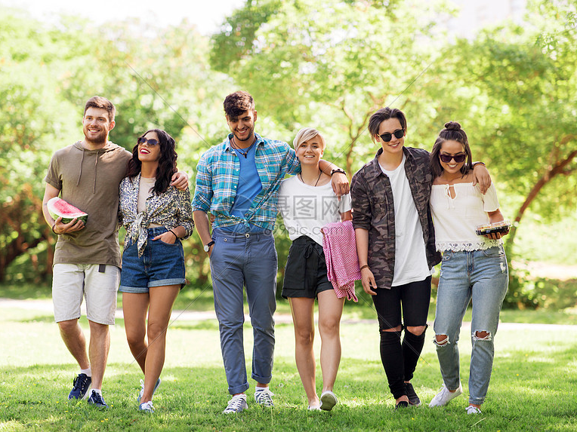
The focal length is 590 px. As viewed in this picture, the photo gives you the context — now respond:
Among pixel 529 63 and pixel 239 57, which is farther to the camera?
pixel 239 57

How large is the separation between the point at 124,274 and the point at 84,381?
105cm

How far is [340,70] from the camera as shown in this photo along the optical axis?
1312 centimetres

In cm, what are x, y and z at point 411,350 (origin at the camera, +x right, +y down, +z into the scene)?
(91, 101, 437)

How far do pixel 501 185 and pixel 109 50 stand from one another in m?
20.8

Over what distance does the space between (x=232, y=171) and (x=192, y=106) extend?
12625 millimetres

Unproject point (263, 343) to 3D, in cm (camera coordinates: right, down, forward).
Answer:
(-19, 96, 442)

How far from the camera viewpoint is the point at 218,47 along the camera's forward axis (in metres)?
18.2

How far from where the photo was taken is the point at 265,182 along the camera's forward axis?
14.1 feet

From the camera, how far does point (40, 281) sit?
22525mm

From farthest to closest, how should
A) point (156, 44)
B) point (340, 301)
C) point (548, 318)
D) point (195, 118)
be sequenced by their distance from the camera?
point (156, 44), point (195, 118), point (548, 318), point (340, 301)

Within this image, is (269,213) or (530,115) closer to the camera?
(269,213)

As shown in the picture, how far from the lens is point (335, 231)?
4135 mm

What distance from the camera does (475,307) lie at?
13.2 ft

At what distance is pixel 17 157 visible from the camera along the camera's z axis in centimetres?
1752

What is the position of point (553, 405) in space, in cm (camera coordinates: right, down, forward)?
(202, 144, 449)

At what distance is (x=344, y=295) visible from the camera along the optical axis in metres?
4.11

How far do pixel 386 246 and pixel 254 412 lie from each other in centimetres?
152

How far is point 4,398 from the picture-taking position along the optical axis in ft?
15.3

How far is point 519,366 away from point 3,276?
2254 cm

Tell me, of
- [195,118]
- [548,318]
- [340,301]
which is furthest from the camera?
[195,118]

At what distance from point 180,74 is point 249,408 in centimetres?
2605

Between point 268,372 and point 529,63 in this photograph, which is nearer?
point 268,372
